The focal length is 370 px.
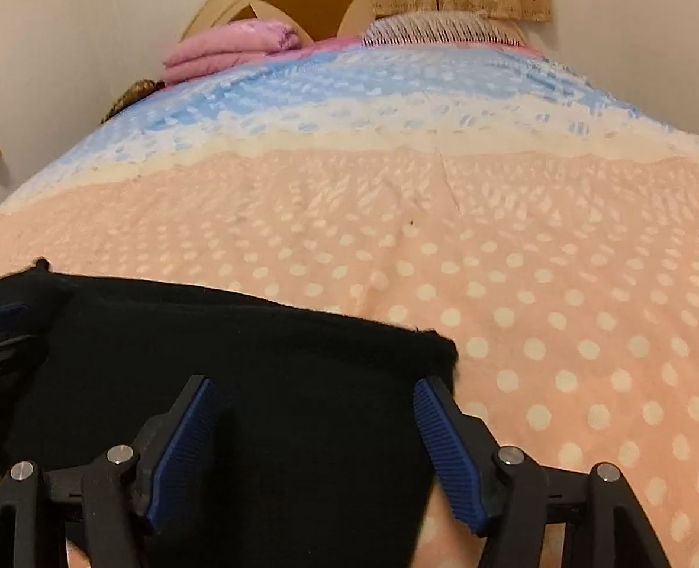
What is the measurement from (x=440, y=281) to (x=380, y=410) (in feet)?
0.251

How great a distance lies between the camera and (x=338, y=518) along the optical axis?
0.305ft

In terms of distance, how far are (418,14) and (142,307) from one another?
5.294ft

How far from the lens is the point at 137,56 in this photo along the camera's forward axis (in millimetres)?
1609

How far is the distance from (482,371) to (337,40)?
1716 mm

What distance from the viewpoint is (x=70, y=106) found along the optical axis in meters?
1.466

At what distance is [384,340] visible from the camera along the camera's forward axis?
5.31 inches

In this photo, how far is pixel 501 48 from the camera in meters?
0.969

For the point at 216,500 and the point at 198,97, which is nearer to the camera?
the point at 216,500

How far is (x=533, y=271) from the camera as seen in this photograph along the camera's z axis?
16.6 cm

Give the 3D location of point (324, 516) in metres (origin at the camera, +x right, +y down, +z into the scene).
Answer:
(-0.006, 0.070, 0.093)

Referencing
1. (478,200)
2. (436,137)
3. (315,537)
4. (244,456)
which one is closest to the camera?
(315,537)

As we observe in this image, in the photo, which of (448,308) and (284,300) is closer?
(448,308)

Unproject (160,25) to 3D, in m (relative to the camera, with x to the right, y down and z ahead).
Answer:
(-1.039, -1.509, 1.478)

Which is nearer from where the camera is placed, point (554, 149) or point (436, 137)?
point (554, 149)

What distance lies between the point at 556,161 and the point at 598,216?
0.380 feet

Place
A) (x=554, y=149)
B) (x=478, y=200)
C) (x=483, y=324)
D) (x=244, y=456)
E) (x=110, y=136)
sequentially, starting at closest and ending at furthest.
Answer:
(x=244, y=456)
(x=483, y=324)
(x=478, y=200)
(x=554, y=149)
(x=110, y=136)

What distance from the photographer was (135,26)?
57.95 inches

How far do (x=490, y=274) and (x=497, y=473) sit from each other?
115 millimetres

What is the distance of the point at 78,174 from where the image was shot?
52.7 centimetres

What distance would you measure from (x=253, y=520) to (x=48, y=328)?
0.176 m

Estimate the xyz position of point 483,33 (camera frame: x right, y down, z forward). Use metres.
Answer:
(0.574, -1.006, 1.140)

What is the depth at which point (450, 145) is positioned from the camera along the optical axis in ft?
1.138
